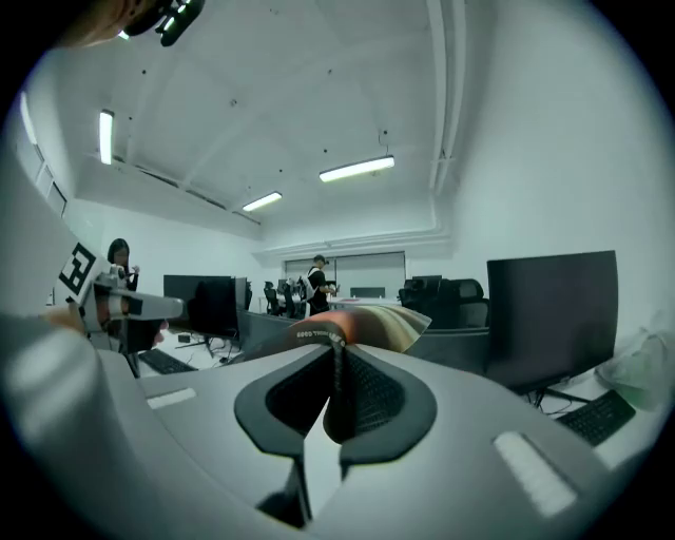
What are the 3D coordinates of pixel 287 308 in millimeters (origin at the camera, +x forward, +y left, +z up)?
(3186, 1091, -883)

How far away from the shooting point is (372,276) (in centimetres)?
377.3

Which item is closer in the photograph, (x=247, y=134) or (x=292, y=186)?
(x=247, y=134)

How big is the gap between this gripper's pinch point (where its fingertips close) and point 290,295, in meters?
3.267

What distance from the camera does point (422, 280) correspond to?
2.371 meters

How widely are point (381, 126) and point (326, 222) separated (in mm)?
2503

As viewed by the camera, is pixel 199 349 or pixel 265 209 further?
pixel 265 209

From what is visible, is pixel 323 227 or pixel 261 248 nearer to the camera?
pixel 323 227

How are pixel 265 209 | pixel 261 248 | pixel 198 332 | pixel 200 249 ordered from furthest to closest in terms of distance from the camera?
pixel 261 248
pixel 265 209
pixel 200 249
pixel 198 332

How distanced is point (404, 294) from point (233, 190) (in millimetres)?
4600

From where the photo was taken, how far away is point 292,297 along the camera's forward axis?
11.077ft

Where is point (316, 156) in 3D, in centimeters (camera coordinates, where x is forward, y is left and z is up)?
(259.2, 41.7, 203.6)

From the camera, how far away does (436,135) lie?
1.419 meters

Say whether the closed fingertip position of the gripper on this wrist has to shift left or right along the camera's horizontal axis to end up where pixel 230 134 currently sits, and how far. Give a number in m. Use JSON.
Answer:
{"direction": "left", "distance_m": 1.783}

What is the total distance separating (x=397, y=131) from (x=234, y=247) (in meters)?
4.871

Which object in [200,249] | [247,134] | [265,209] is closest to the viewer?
[247,134]

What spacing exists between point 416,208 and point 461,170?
1229 millimetres

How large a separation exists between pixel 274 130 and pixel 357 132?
1.298 metres

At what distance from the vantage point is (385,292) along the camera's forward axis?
361.2cm

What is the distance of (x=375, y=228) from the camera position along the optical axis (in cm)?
343.8

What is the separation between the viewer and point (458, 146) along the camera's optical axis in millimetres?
1762

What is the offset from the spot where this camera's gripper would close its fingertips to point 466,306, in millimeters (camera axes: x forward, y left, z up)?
(853, -932, -238)

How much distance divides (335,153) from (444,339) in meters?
3.110

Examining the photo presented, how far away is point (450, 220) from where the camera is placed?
2.772 m

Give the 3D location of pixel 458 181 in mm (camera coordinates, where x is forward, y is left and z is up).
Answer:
(2128, -2002, 1426)

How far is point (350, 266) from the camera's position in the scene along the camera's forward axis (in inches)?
159.37

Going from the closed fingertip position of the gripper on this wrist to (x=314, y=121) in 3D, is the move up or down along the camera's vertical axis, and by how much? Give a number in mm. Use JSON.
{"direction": "up", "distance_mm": 2197}
